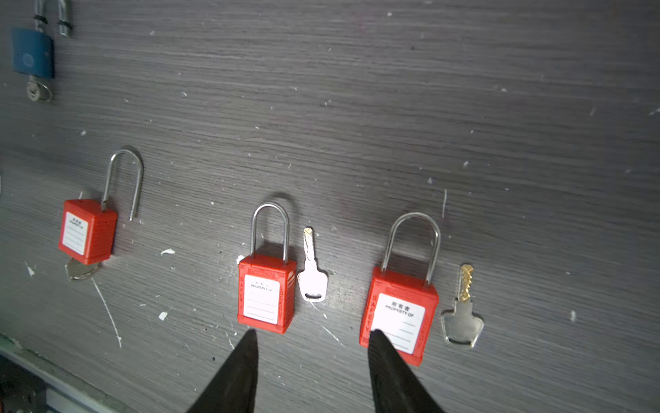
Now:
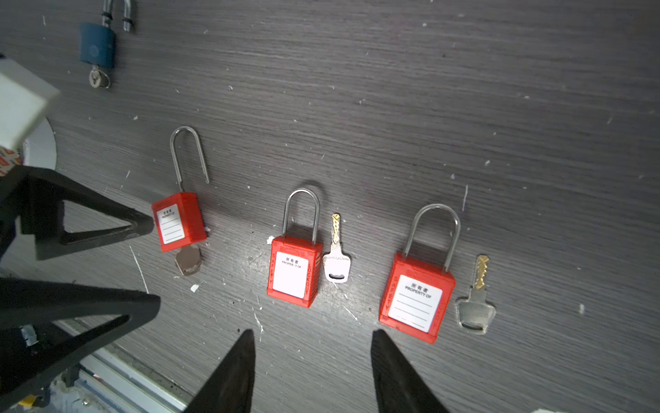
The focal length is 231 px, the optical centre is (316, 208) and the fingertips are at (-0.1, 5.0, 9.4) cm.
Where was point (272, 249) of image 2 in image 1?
[240, 271]
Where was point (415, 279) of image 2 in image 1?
[395, 297]
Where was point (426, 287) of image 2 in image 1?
[408, 305]
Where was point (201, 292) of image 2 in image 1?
[170, 319]
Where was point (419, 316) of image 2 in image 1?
[401, 337]
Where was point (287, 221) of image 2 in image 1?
[256, 239]
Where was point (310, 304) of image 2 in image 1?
[286, 329]
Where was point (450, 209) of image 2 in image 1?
[429, 217]
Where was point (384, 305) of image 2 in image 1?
[364, 327]
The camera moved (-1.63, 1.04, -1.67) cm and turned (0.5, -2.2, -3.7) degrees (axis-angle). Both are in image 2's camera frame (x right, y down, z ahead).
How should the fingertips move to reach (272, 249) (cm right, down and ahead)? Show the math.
Same point in image 1: (240, 271)
Lens distortion: small
With the camera's turn undone = (240, 271) rotated by (-0.5, 2.2, 3.7) degrees = (246, 268)
Shift in x = 246 - 272 = -26 px
Pixels from centre = 246 - 316 = -70 px
Depth = (focal length × move right - pixels from centre × move ahead) / shift = (231 × (-1.63) - (-70) × (-1.67)) / (-26) = (-376.53 - 116.9) / (-26) = -493.43 / (-26) = 19.0 cm
Right of the camera ≈ -3.6 cm
Down from the camera ≈ 3.1 cm
Offset = (right, down, depth) - fingertips = (-3.6, 3.1, 19.0) - (-0.1, 5.0, 9.4) = (-3.5, -1.9, 9.6) cm
Is that point where the fingertips would close? no
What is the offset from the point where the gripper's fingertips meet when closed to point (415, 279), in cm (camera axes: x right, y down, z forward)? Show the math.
Same point in image 1: (395, 297)
Lens distortion: small
With the camera's turn undone = (395, 297) rotated by (-0.5, 2.2, 3.7) degrees = (399, 306)
Shift in y = 306 - 279 = 27 px
Pixels from centre = 306 - 208 = 98 px
Depth = (focal length × move down - pixels from centre × move ahead) / shift = (231 × 1.04 - 98 × (-1.67)) / 27 = (240.24 - (-163.66)) / 27 = 403.9 / 27 = 15.0 cm
Right of the camera ≈ 6.4 cm
Down from the camera ≈ 4.3 cm
Offset = (right, down, depth) - fingertips = (6.4, 4.3, 15.0) - (-0.1, 5.0, 9.4) = (6.5, -0.7, 5.6) cm
Is that point where the fingertips would close? no
